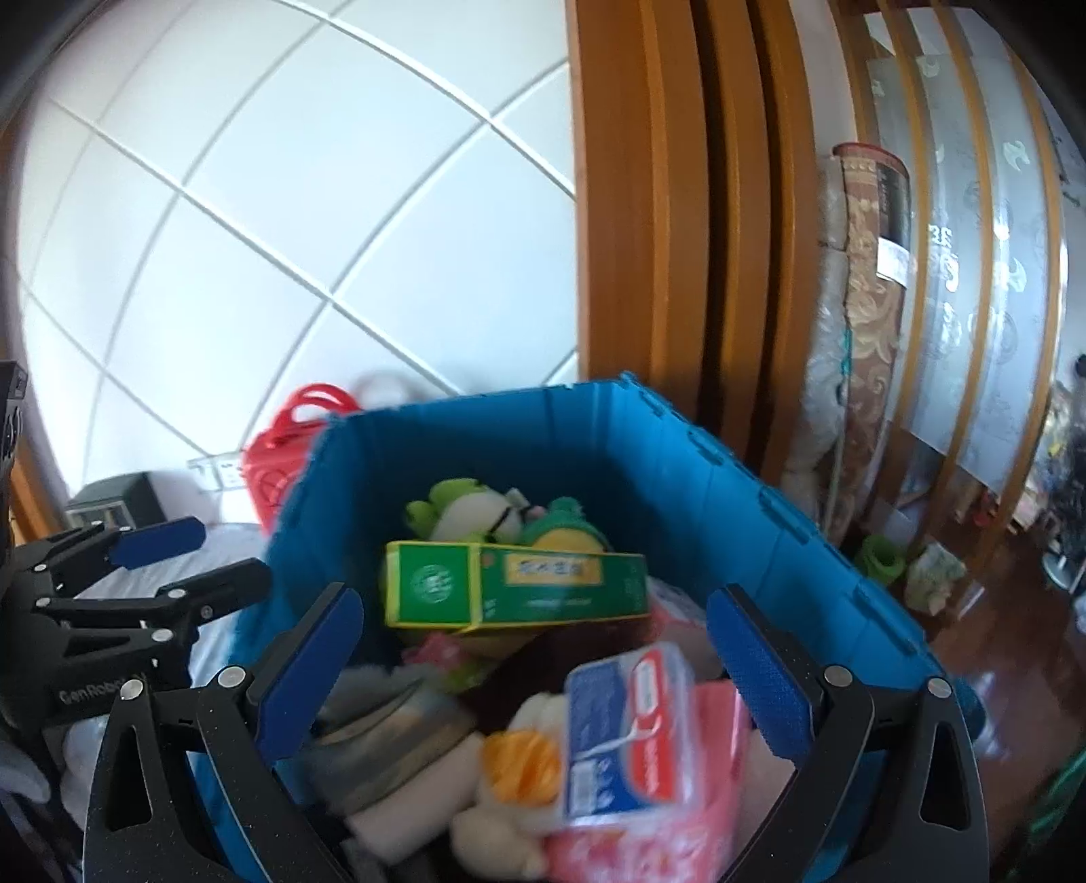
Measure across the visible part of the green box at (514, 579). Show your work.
Real span ~ 5.3 cm
Opposite edges: (513, 629), (516, 545)
Apparent span = sqrt((516 - 513)**2 + (629 - 545)**2) = 84 px
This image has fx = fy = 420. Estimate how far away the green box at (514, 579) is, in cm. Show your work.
Distance from the camera = focal length * real span / apparent span = 420 * 5.3 / 84 = 26.5 cm
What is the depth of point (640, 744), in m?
0.131
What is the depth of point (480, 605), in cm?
23.6
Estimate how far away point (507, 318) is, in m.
0.686
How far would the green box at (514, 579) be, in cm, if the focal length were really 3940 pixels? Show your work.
Distance from the camera = focal length * real span / apparent span = 3940 * 5.3 / 84 = 248.6 cm
